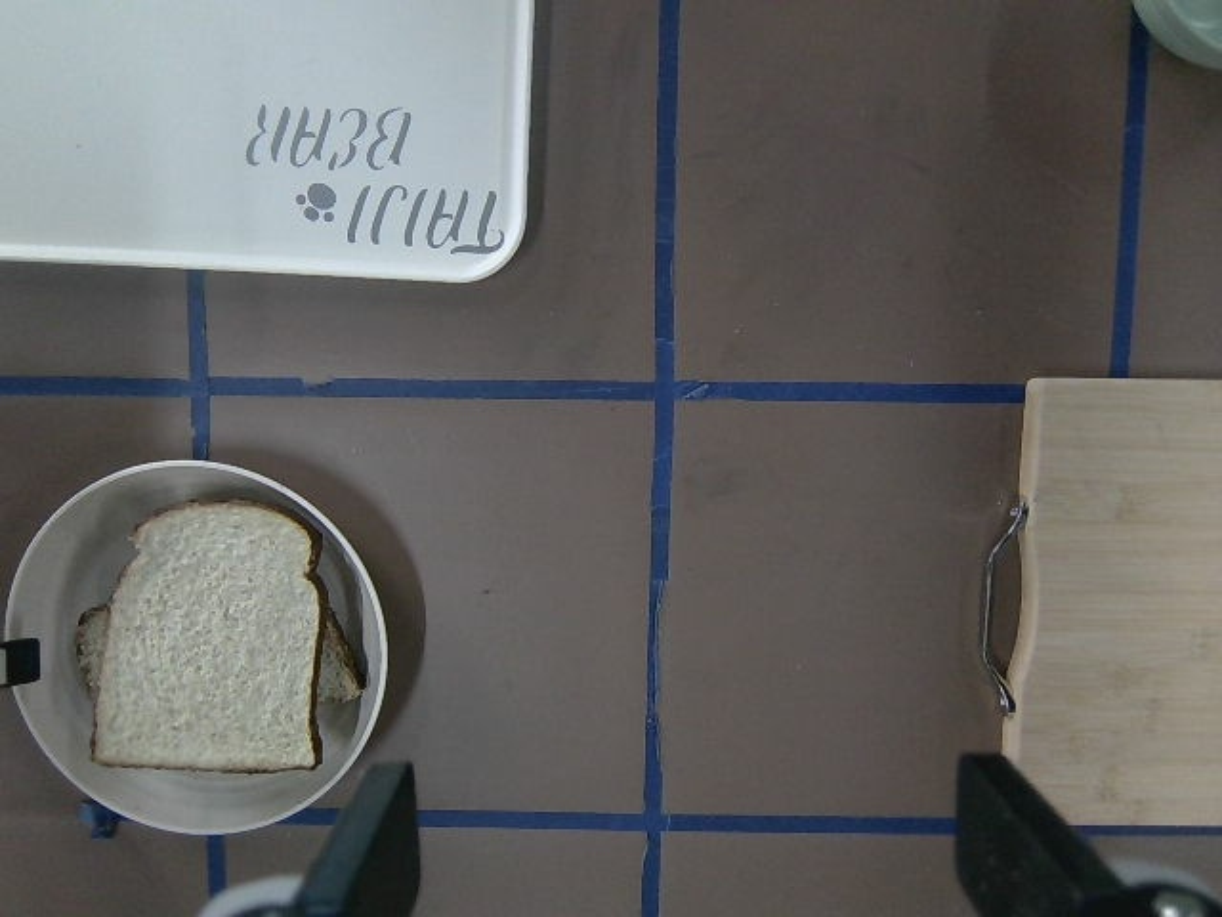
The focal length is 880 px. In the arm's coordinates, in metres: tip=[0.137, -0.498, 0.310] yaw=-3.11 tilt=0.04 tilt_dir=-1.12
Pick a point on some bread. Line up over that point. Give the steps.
Bread: at (214, 629)
Going straight down, the gripper lands at: (650, 535)
Offset right in the picture ~ -0.218 m
Offset up in the picture ~ -0.039 m
Picture right, in the arm's axes = (cos(yaw), sin(yaw)) = (cos(-3.11), sin(-3.11)) = (-1.000, -0.032)
Picture up, in the arm's axes = (-sin(yaw), cos(yaw)) = (0.032, -1.000)
Move = offset right * picture right + offset up * picture up = -0.218 * (-1.000, -0.032) + (-0.039) * (0.032, -1.000) = (0.217, 0.046) m
New position = tip + move = (0.137, -0.498) + (0.217, 0.046) = (0.354, -0.452) m
Length of the move = sqrt(0.217**2 + 0.046**2) = 0.222 m
Already lined up (within 0.02 m)? 0.222 >= 0.02, so no
